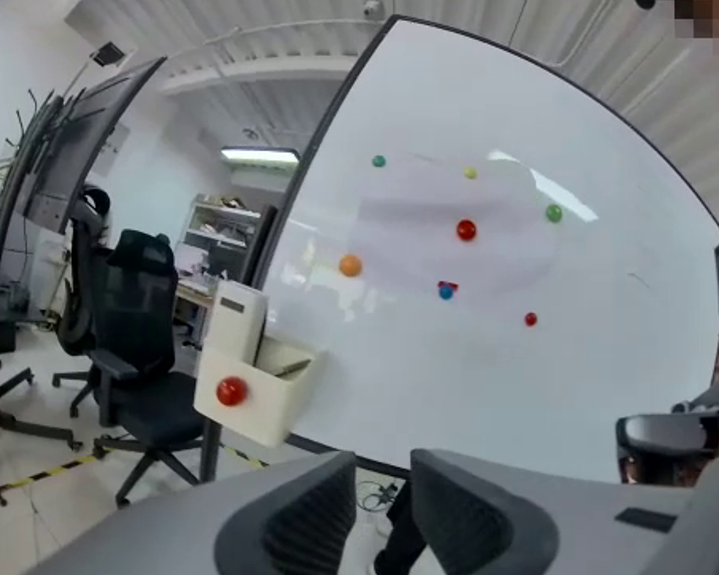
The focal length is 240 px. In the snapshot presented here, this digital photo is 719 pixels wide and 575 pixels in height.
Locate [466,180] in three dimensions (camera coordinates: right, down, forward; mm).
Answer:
(180, -191, 384)

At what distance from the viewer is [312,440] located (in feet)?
1.11

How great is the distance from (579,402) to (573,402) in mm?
17

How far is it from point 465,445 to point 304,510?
1.175 feet

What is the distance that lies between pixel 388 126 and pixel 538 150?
31.0 centimetres

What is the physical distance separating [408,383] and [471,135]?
468mm

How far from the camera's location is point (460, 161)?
393 millimetres

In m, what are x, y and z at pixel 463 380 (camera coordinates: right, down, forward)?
(0.159, 0.140, 0.327)

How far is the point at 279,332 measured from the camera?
0.37 m

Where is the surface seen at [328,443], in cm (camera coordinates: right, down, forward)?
(-5.5, 24.8, 33.3)

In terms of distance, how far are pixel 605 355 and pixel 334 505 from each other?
0.53m

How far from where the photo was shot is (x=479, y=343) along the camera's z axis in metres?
0.33

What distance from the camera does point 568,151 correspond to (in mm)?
400

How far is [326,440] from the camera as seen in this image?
1.098 ft

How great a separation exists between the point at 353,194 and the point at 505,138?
32.9cm

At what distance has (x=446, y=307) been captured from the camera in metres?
0.35

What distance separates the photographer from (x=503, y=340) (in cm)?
33.1

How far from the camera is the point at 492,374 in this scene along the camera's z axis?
1.061 ft
